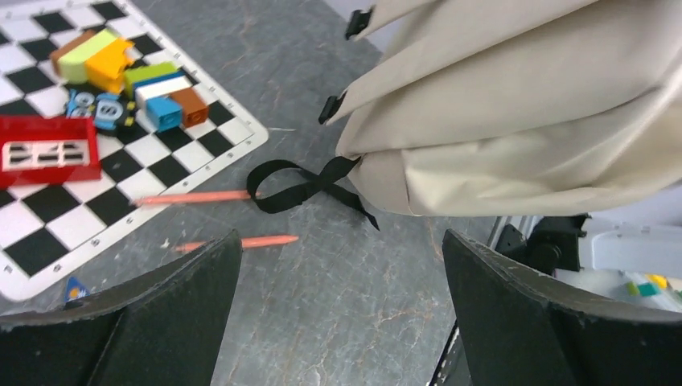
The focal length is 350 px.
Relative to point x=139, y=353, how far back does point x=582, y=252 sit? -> 38.6 cm
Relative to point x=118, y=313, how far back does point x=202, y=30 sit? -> 49.6 cm
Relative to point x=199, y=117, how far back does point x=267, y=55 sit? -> 14.0 cm
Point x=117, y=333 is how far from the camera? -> 6.8 cm
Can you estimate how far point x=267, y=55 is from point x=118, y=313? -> 60.3 cm
